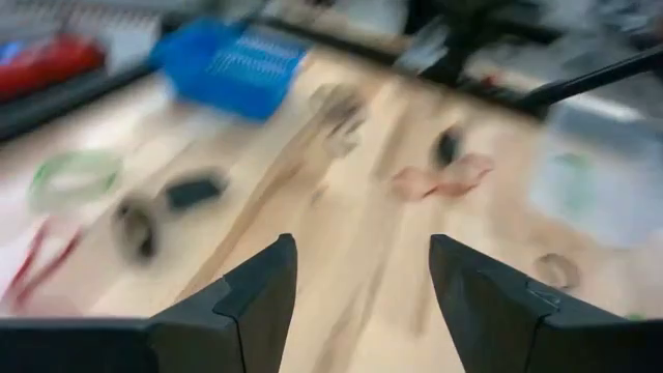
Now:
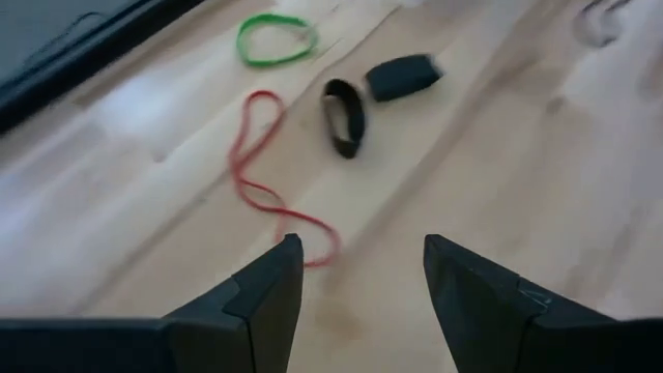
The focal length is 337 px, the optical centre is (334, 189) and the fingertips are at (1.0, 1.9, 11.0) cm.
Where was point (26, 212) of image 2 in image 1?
out of view
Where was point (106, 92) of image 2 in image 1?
out of view
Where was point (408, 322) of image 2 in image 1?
out of view
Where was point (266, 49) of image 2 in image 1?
[64, 186]
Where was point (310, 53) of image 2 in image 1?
[109, 185]
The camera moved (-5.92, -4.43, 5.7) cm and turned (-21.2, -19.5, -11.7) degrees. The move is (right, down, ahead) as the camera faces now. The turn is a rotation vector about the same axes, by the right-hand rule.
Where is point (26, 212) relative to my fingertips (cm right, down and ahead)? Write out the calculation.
Match in image 1: out of view, so can't triangulate
Estimated depth ≈ 20.9 cm
Right of the camera ≈ -19.4 cm
Down from the camera ≈ 1.5 cm
From the fingertips = (right, down, depth) − fingertips = (-19.4, 1.5, 20.9) − (1.0, 1.9, 11.0) = (-20.4, -0.4, 9.9) cm
Would the fingertips close on that exact spot? no
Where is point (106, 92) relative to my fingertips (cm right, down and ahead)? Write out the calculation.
Match in image 1: out of view, so can't triangulate
Estimated depth ≈ 24.5 cm
Right of the camera ≈ -16.8 cm
Down from the camera ≈ -7.1 cm
From the fingertips = (right, down, depth) − fingertips = (-16.8, -7.1, 24.5) − (1.0, 1.9, 11.0) = (-17.8, -9.0, 13.5) cm
Would the fingertips close on that exact spot? no
